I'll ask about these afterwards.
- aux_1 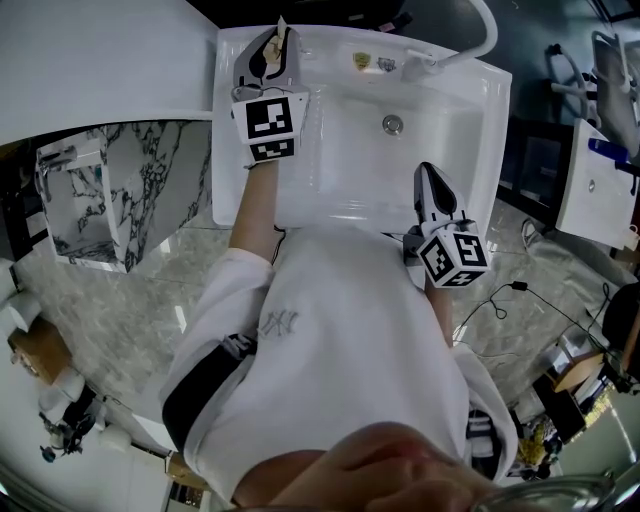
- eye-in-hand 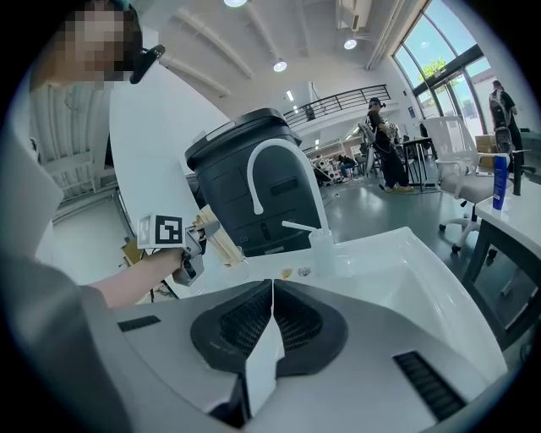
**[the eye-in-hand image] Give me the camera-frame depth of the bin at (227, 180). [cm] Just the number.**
52.6

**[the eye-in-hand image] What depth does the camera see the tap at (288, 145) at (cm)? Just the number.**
23.8

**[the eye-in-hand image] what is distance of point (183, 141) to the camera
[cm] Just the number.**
140.3

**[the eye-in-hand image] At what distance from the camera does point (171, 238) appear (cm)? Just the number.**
19.7

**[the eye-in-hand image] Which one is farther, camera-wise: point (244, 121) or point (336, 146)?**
point (336, 146)

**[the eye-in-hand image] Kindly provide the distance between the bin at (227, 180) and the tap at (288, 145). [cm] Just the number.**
36.8

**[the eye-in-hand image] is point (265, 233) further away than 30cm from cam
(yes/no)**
Yes

